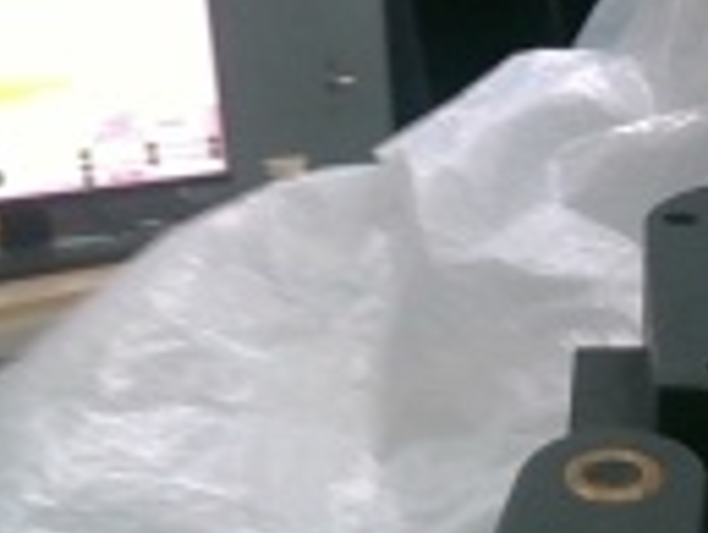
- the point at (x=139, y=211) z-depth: 1.99 m
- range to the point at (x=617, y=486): 0.07 m
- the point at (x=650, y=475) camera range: 0.07 m
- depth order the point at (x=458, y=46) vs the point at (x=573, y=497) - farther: the point at (x=458, y=46)
